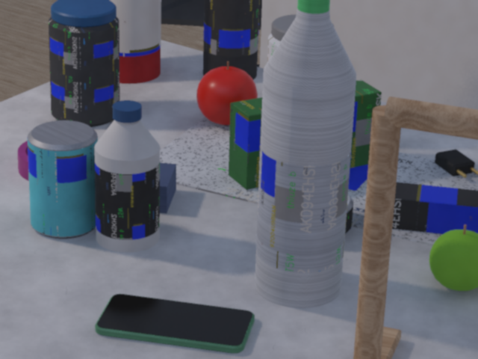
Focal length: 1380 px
How far from the bottle at (127, 182) is the jar at (84, 60)? In feet, please.
Answer:
1.1
How far is the jar at (84, 60) from me, looking through this camera? In feet, please.
Answer:
5.6
how far away is the bottle at (127, 182) from the camera in this shot
In feet, please.
Answer:
4.7
Distance between the phone at (175, 323) and the surface at (69, 221) please
In feet, please.
Answer:
0.7
What's the length of the vector from the surface at (417, 62) to the surface at (224, 289)? In feet, please.
Answer:
2.9
